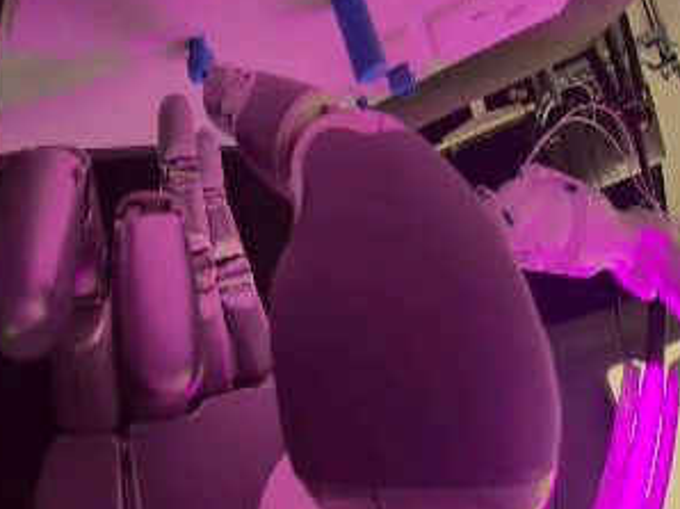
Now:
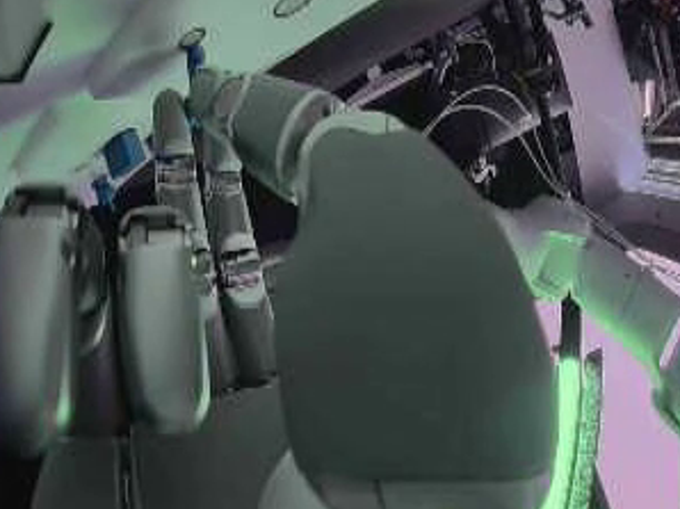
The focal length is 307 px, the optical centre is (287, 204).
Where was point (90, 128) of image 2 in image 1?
[397, 52]
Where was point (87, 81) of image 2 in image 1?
[430, 18]
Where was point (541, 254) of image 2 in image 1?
[632, 254]
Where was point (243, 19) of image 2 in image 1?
[492, 16]
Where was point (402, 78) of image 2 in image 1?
[504, 118]
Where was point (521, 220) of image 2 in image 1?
[617, 218]
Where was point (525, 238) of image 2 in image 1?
[620, 231]
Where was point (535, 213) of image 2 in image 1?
[627, 217]
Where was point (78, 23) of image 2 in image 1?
out of view
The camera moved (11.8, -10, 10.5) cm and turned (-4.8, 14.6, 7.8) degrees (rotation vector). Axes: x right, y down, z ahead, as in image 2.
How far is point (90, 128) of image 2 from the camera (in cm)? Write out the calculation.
In image 1: (397, 52)
Lens distortion: too large to triangulate
Depth by eye ~ 13.9 cm
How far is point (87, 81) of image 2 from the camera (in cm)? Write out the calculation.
In image 1: (430, 18)
Lens distortion: too large to triangulate
Depth by eye ~ 10.4 cm
